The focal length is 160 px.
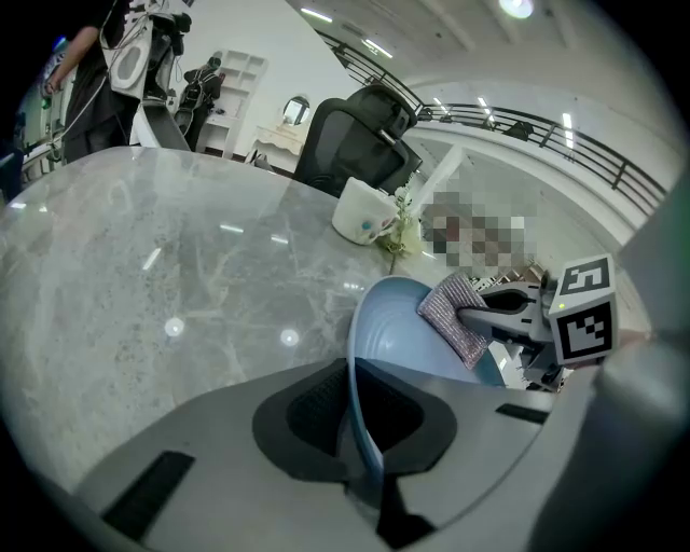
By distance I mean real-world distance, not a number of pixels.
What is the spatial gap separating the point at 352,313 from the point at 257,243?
0.13 meters

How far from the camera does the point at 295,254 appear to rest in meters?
0.18

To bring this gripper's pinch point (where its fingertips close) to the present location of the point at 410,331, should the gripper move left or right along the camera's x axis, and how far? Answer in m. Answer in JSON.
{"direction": "right", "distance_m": 0.059}

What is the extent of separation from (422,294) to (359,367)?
0.492ft

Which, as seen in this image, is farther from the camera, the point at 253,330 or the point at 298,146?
the point at 298,146

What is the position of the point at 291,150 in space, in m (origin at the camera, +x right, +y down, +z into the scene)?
(-1.035, -2.351, 2.410)

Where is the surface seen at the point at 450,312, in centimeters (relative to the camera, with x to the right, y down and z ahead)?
(14.2, 4.6, 20.5)

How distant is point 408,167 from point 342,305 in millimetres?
1721

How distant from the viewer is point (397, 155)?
0.63 m

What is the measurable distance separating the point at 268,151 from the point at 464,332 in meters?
3.53

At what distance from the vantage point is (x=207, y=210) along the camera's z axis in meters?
0.15

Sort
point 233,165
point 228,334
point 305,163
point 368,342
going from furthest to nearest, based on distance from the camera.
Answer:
1. point 305,163
2. point 233,165
3. point 368,342
4. point 228,334

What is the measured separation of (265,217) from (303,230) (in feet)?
0.19

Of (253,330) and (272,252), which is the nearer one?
(253,330)

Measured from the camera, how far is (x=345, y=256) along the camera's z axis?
23.6cm

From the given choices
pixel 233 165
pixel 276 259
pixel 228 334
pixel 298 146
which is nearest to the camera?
pixel 228 334

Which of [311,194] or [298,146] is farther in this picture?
[298,146]

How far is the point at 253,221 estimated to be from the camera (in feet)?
0.61

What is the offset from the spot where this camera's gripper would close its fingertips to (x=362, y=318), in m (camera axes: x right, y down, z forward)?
(0.005, -0.019, 0.032)

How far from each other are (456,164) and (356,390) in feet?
12.96

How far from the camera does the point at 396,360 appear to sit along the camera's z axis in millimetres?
141

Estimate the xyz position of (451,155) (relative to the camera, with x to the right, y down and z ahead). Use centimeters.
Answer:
(201.4, -244.0, 242.6)

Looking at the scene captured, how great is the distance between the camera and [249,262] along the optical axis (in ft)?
0.46

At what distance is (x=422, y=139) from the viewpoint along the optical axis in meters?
3.05

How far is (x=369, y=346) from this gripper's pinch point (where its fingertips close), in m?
0.03

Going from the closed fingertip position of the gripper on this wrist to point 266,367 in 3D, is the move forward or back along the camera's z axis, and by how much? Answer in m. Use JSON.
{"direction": "back", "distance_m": 0.019}

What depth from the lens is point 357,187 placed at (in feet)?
0.75
